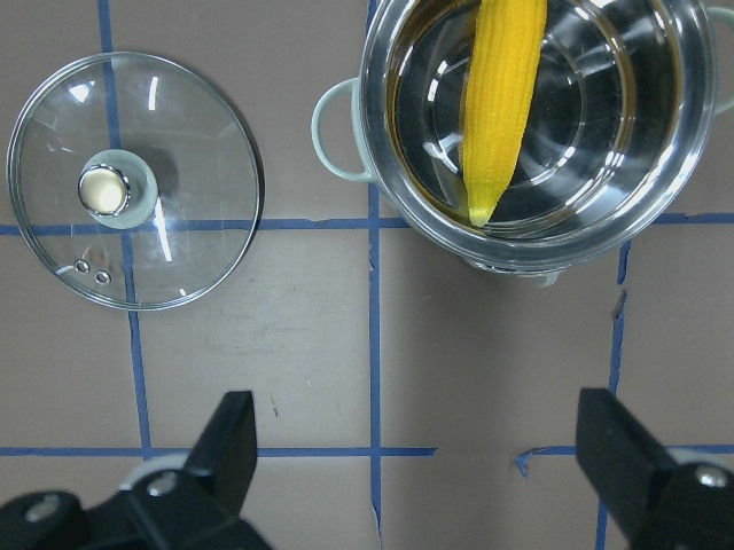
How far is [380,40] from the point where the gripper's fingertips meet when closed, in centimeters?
27.2

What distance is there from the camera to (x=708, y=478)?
3.82 inches

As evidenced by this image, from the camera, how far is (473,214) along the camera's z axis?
0.433 m

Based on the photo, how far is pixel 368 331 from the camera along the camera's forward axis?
1.744 ft

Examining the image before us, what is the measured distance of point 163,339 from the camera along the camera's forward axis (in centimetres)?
53.7

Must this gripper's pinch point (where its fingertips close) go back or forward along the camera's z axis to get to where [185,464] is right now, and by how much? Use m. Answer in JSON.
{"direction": "back", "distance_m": 0.049}

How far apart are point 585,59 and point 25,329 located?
582 millimetres

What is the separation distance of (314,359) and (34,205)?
0.307 meters

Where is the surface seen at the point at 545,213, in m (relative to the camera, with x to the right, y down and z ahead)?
(0.140, -0.049, 0.445)

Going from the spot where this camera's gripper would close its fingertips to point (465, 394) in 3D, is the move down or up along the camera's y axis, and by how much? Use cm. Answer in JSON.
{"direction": "down", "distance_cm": 8.4}

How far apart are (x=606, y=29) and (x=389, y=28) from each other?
182mm

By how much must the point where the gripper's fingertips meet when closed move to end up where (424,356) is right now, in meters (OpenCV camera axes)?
(0.037, 0.045, 0.376)

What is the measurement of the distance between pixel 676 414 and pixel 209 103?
21.59 inches

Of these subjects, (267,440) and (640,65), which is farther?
(267,440)

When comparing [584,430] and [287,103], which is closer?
[584,430]

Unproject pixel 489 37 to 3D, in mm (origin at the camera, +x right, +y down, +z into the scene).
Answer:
(84, -175, 398)

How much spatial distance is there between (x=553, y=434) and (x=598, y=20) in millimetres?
386

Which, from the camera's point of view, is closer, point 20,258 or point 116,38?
point 116,38

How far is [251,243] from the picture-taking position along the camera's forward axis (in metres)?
0.517

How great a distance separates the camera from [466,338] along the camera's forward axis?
0.531m

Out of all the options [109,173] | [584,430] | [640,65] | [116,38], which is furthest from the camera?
[116,38]

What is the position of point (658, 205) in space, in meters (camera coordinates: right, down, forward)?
(0.195, -0.046, 0.369)

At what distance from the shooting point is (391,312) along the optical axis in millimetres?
527

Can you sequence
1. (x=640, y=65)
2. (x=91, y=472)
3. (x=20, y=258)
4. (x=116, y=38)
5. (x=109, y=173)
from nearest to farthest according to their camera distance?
(x=640, y=65), (x=109, y=173), (x=116, y=38), (x=20, y=258), (x=91, y=472)

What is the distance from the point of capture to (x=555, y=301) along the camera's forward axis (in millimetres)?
522

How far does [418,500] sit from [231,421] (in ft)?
1.613

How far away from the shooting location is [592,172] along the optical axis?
0.432 meters
